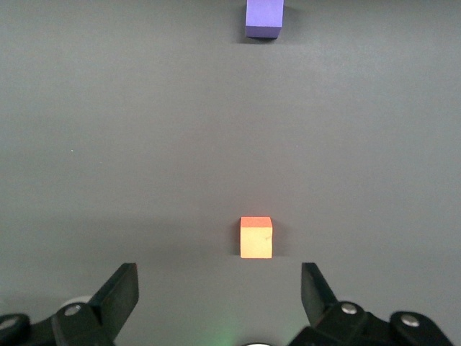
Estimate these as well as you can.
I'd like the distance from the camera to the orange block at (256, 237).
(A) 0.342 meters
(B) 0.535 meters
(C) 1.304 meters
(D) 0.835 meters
(B)
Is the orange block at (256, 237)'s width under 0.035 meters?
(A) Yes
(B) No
(B)
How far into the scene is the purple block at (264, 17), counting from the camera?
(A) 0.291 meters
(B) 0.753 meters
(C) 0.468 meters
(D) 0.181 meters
(C)
